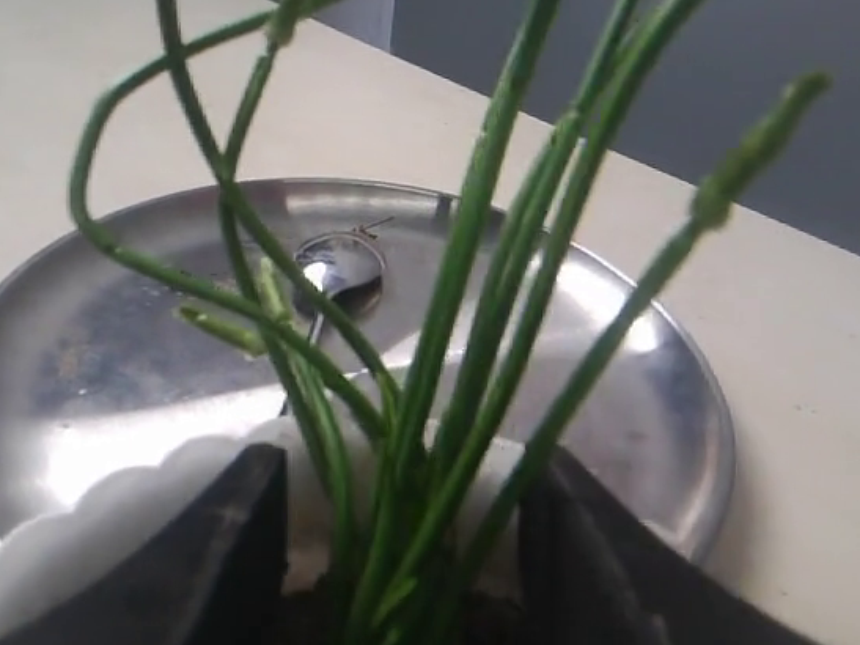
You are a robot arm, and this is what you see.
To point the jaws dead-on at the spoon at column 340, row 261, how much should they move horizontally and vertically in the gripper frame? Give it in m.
left 0.027 / down 0.033

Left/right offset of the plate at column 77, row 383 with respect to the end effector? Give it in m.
left 0.109

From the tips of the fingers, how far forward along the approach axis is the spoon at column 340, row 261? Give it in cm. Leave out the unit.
21.9

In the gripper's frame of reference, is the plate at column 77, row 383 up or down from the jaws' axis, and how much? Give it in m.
down 0.047

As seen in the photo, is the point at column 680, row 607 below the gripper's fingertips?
Yes.

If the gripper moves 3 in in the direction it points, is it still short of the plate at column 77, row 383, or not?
Yes.

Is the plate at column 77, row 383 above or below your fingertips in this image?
Above.

